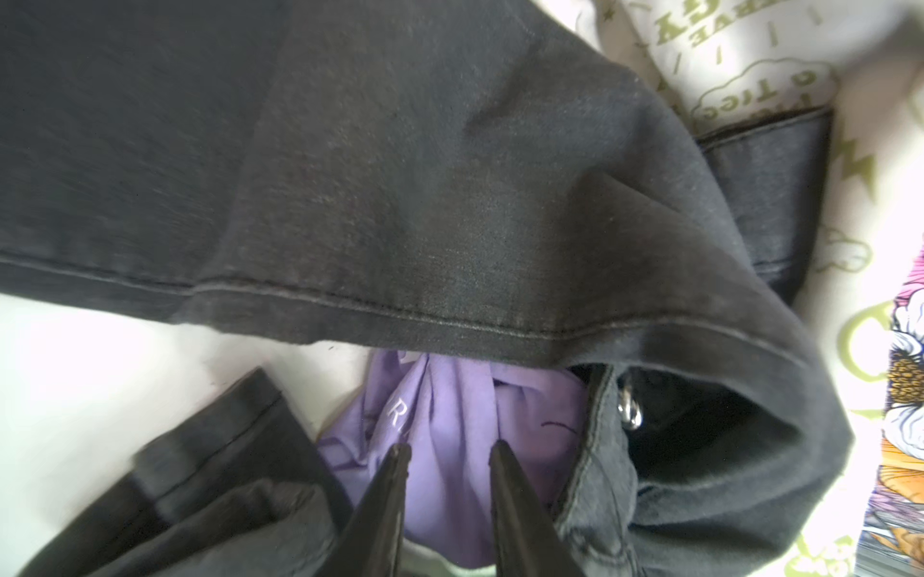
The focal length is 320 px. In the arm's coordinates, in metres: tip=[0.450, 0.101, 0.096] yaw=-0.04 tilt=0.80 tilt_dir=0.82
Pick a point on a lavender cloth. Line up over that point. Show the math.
Lavender cloth: pixel (444, 403)
Spot straight below the gripper: (373, 414)
Error right in the picture: about 0.021 m
Error up in the picture: about 0.007 m
Picture right, in the arm's axes = (cos(yaw), sin(yaw)) = (cos(-0.04), sin(-0.04)) = (0.999, -0.040)
Picture up, in the arm's axes = (-sin(yaw), cos(yaw)) = (0.040, 0.999)
Move = error right * picture right + error up * picture up = 0.021 * (0.999, -0.040) + 0.007 * (0.040, 0.999) = (0.021, 0.006) m
Target = tip + move = (0.450, 0.101) + (0.021, 0.006) = (0.471, 0.107) m
Distance to move = sqrt(0.021^2 + 0.006^2) = 0.022 m
Lined up before moving (within 0.02 m)? 0.022 >= 0.02, so no
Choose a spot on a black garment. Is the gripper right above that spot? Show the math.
Black garment: pixel (383, 173)
Spot straight below the gripper: (373, 414)
Error right in the picture: about -0.016 m (measured in the arm's xy plane; from this camera angle, the point appears right of the landing spot)
Error up in the picture: about 0.084 m
Picture right, in the arm's axes = (cos(yaw), sin(yaw)) = (cos(-0.04), sin(-0.04)) = (0.999, -0.040)
Picture up, in the arm's axes = (-sin(yaw), cos(yaw)) = (0.040, 0.999)
Move = error right * picture right + error up * picture up = -0.016 * (0.999, -0.040) + 0.084 * (0.040, 0.999) = (-0.013, 0.085) m
Target = tip + move = (0.450, 0.101) + (-0.013, 0.085) = (0.437, 0.186) m
Distance to move = sqrt((-0.013)^2 + 0.085^2) = 0.086 m
Lined up (within 0.02 m)? 0.086 >= 0.02, so no
